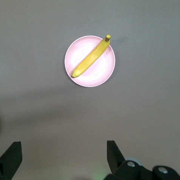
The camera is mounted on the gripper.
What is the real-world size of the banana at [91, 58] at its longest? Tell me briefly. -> The estimated length of the banana at [91, 58] is 19.0 cm.
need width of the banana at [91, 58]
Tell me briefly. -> The banana at [91, 58] measures 3.5 cm across.
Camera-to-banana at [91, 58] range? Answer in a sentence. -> In this image, the depth of the banana at [91, 58] is roughly 53.6 cm.
